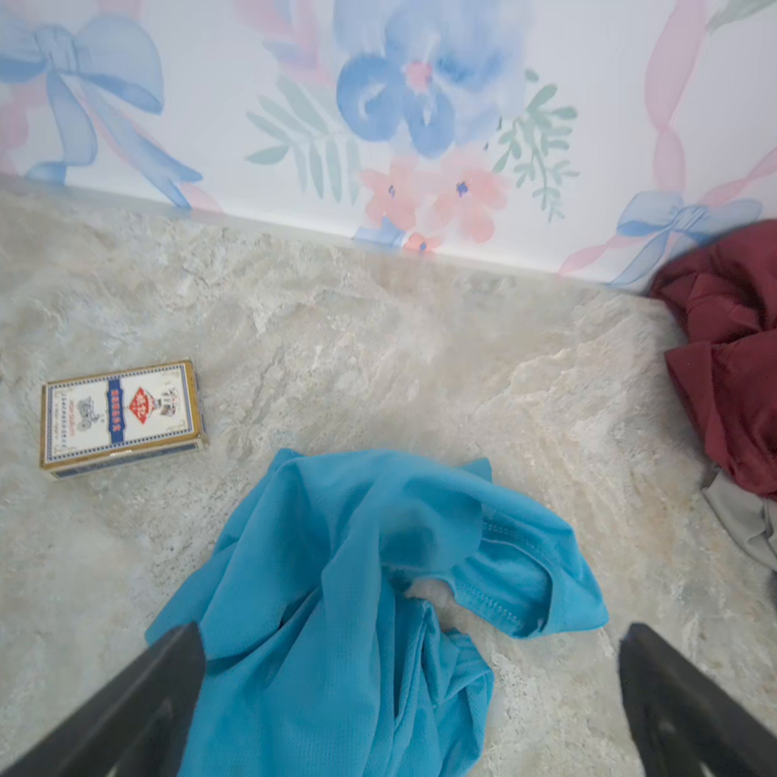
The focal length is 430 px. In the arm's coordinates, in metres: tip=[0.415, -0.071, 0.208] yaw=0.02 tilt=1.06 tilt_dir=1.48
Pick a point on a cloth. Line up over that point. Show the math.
Cloth: at (339, 686)
Spot straight below the gripper: (356, 678)
Offset right in the image: about -0.007 m
Offset up in the image: about -0.002 m
Image right, in the arm's axes = (cos(yaw), sin(yaw)) = (cos(0.02), sin(0.02)) = (1.000, 0.020)
Image up, in the arm's axes = (-sin(yaw), cos(yaw)) = (-0.020, 1.000)
Move = offset right * image right + offset up * image up = -0.007 * (1.000, 0.020) + (-0.002) * (-0.020, 1.000) = (-0.007, -0.002) m
New position = tip + move = (0.415, -0.071) + (-0.007, -0.002) = (0.408, -0.073) m
Length of the move = sqrt((-0.007)^2 + (-0.002)^2) = 0.007 m
Lined up before moving (within 0.02 m)? 0.007 < 0.02, so yes
